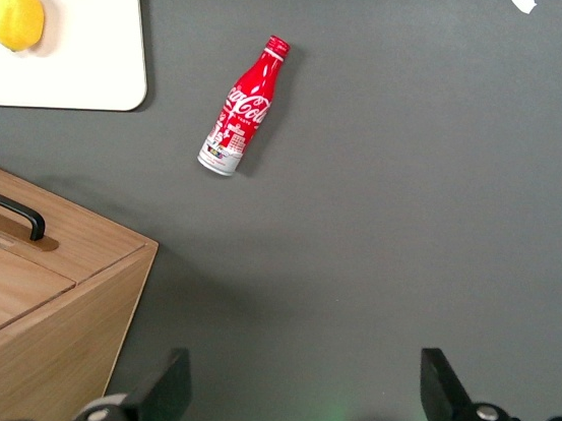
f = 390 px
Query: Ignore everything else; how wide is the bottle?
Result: 5.2 cm.
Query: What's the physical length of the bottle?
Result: 18.6 cm.
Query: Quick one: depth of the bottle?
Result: 48.5 cm.
